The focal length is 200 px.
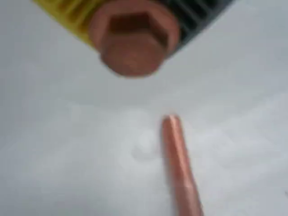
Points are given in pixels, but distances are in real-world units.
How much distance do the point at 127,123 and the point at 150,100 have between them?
0.032 meters

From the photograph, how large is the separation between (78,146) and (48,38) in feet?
0.363

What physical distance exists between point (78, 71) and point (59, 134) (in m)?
0.069

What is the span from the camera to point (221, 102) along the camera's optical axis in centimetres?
18.5

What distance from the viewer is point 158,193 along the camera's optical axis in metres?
0.211

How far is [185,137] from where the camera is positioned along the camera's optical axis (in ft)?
0.642

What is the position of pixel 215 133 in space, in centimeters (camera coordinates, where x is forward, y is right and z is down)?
(19.1, 7.1, 2.6)

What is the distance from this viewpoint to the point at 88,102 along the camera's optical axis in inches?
7.99

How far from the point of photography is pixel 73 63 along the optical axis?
0.197 meters

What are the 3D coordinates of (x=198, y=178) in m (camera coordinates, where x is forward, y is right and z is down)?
(0.202, 0.058, 0.072)

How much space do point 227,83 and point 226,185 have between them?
0.323ft

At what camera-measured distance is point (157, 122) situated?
0.646 ft

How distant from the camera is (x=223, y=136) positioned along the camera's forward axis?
190 mm

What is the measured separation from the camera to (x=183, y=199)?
202mm

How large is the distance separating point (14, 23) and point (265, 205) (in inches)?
11.73

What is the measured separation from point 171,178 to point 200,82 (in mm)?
98

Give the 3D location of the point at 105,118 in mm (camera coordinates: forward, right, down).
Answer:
(204, -33, 13)

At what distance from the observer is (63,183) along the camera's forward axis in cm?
22.3
